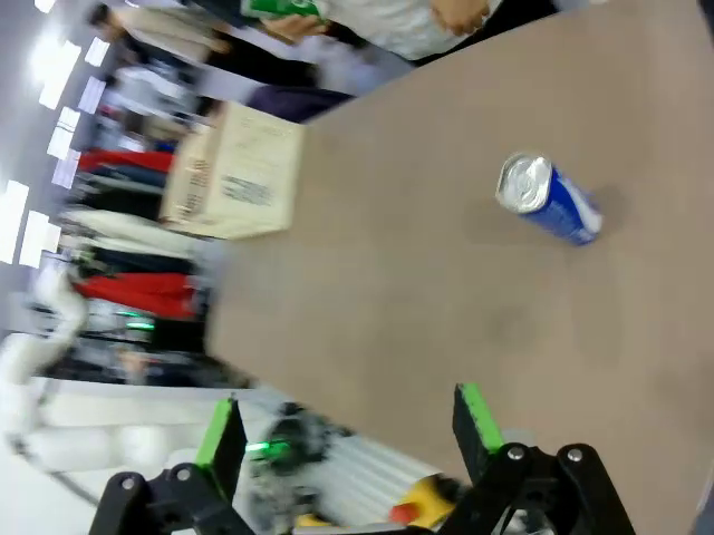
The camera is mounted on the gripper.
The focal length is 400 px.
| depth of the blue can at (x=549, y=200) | 28.1 centimeters |
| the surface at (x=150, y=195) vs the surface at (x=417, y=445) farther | the surface at (x=150, y=195) |
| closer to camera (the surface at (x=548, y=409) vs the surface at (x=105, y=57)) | the surface at (x=548, y=409) |
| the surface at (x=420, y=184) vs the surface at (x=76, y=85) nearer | the surface at (x=420, y=184) |
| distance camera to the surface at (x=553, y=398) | 37.3 centimeters |
